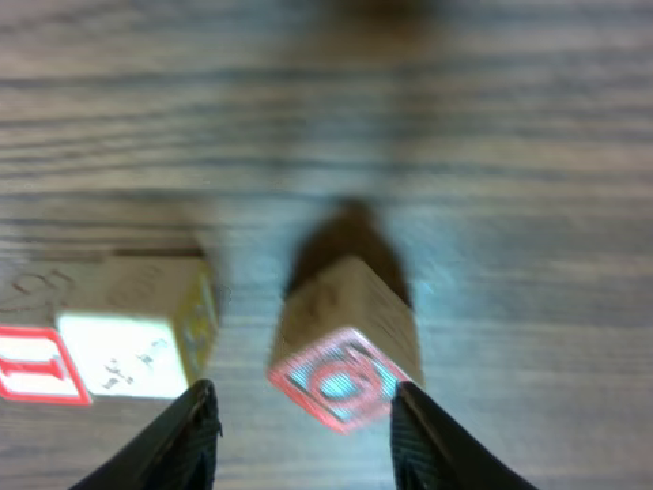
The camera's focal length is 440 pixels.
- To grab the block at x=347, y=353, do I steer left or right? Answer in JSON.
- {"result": "right"}
